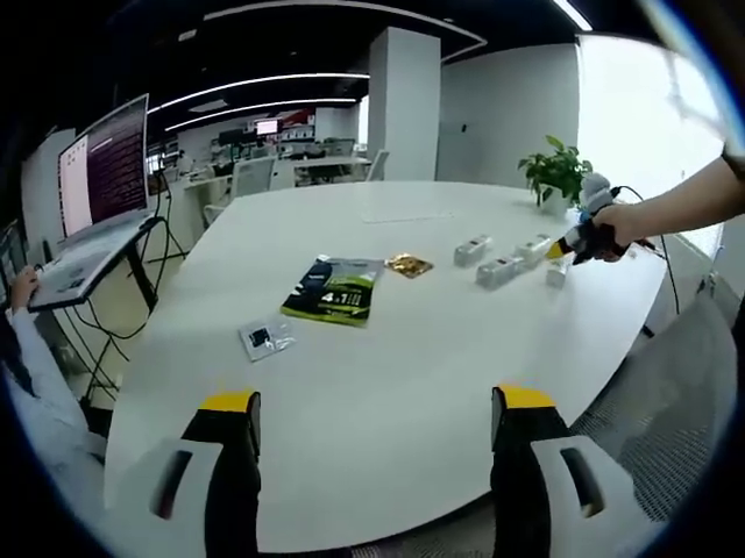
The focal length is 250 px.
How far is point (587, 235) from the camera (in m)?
0.308
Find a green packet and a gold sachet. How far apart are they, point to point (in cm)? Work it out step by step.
Green packet: at (334, 291), depth ~ 34.9 cm
Gold sachet: at (408, 265), depth ~ 41.7 cm
Difference in the image plane ~ 12.0 cm
Depth difference = 41.7 - 34.9 = 6.8 cm
Distance = sqrt(difference in the image plane**2 + depth difference**2) = sqrt(12.0**2 + 6.8**2) = 13.8 cm
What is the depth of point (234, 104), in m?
4.020
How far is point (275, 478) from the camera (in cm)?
13.3
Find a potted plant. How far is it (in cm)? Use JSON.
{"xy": [557, 174], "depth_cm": 73.7}
